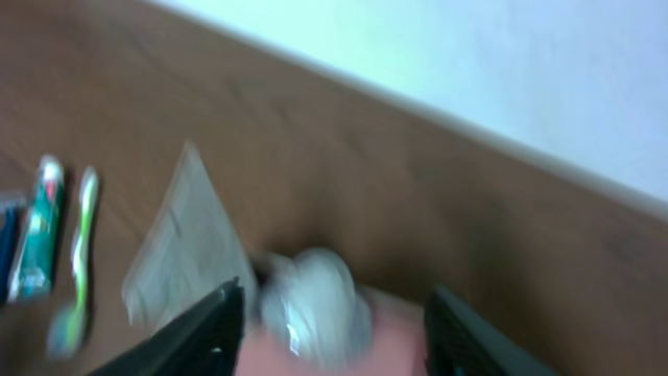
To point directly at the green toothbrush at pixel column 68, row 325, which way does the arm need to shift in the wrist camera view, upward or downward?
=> down
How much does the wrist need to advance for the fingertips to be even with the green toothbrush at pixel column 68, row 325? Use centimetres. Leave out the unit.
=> 15
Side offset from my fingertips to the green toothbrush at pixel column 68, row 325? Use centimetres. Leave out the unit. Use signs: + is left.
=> +24
